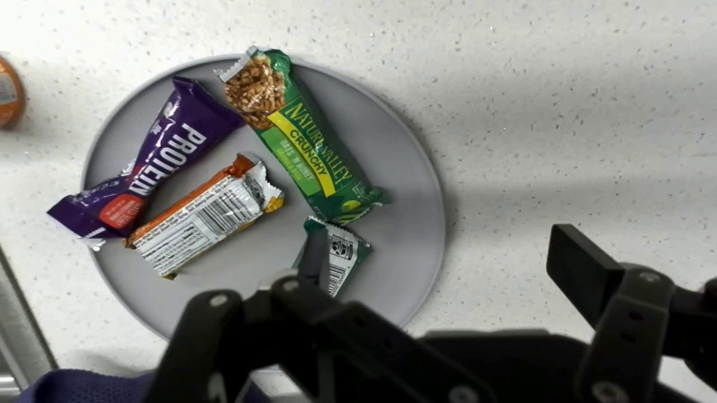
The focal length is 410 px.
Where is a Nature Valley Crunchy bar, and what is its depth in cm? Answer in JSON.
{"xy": [277, 108], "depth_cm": 24.8}
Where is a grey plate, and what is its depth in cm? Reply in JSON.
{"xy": [401, 228], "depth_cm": 31.5}
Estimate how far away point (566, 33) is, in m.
0.262
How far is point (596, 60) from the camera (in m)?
0.269
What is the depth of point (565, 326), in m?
0.363
